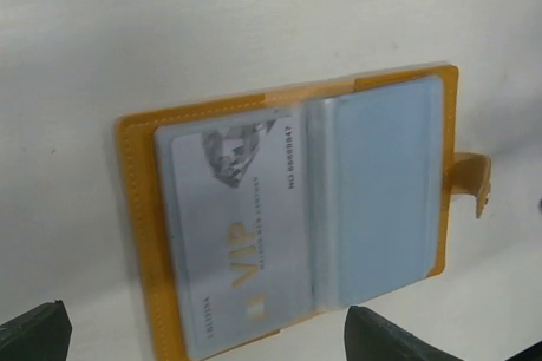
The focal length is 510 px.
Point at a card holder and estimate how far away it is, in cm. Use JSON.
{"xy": [292, 183], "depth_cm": 20.5}
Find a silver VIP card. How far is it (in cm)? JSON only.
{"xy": [233, 157], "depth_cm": 18.9}
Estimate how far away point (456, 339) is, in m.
0.300
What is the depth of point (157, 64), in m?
0.174
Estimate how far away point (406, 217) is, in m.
0.237
